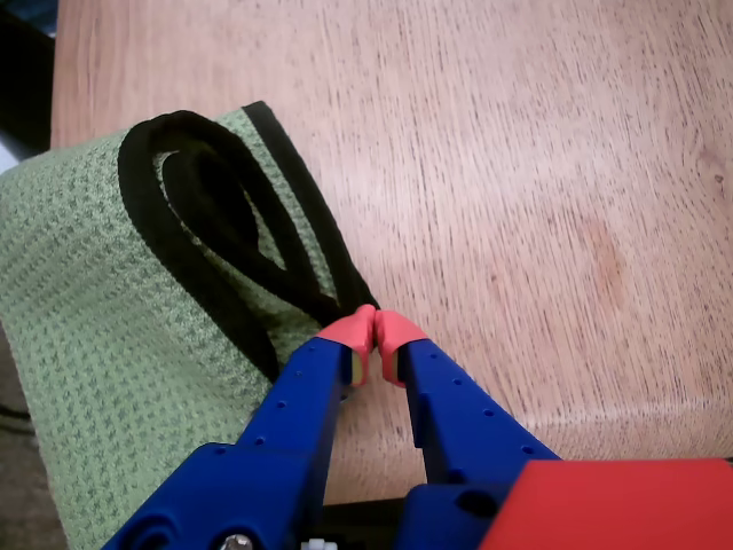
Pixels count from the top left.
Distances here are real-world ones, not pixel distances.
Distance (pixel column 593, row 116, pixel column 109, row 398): 17.9 centimetres
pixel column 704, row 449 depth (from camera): 21.8 centimetres
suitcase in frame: no
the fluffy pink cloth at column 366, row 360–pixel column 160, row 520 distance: not in this picture
